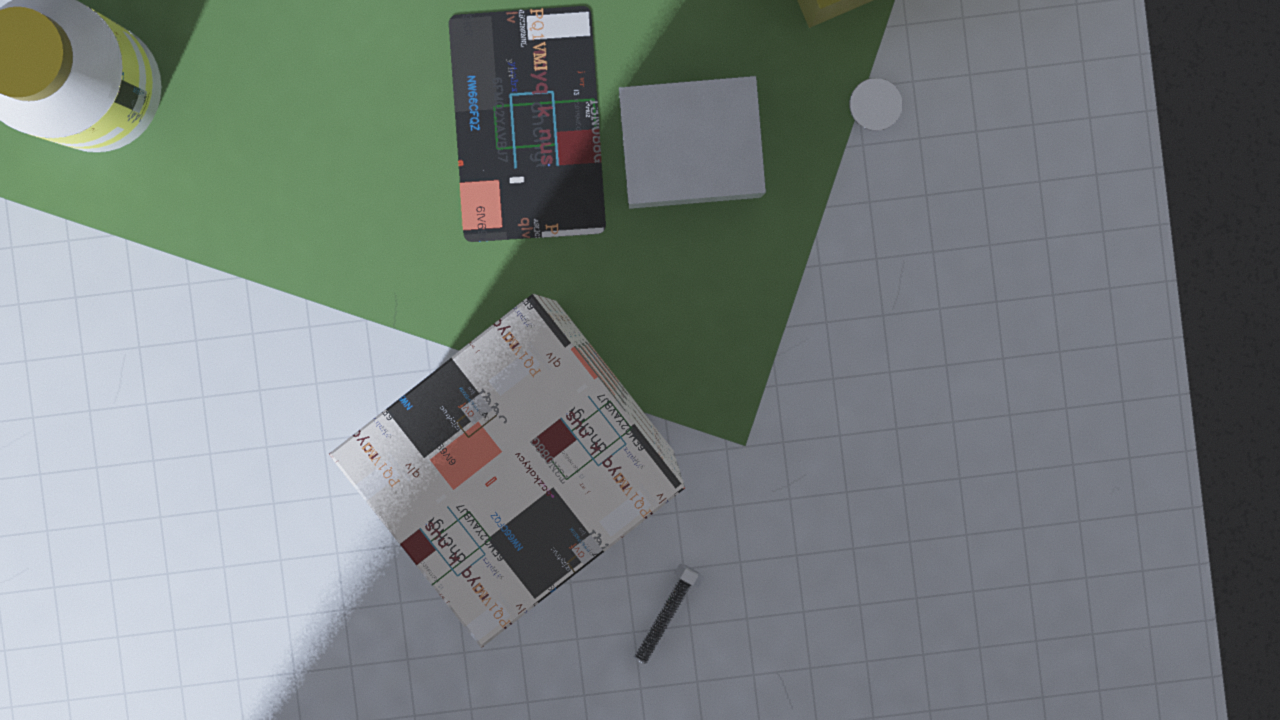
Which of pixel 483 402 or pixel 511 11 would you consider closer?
pixel 483 402

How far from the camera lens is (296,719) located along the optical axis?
82.1 centimetres

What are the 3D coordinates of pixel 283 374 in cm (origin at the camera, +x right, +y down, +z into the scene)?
(-13.5, 0.5, 81.9)

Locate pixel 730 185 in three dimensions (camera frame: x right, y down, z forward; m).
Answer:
(0.033, -0.064, 0.787)

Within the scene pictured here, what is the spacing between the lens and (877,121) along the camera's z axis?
81.5 cm

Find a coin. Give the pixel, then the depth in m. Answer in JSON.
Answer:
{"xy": [876, 104], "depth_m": 0.815}

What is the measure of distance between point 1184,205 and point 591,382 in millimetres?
889

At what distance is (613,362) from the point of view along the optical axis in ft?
2.69

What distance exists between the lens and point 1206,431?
142.8cm

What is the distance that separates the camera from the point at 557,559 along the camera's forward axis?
2.058 feet

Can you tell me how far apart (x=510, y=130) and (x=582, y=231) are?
0.05 meters

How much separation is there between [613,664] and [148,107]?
10.70 inches

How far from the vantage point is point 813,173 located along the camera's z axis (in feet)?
2.68

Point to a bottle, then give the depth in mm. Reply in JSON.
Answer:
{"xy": [74, 75], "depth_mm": 728}

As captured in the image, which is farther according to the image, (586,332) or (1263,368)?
(1263,368)

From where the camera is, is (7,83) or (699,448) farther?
(699,448)

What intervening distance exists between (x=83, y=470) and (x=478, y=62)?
21.5 centimetres

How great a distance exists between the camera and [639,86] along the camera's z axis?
78.6 centimetres

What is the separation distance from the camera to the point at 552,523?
2.057 feet
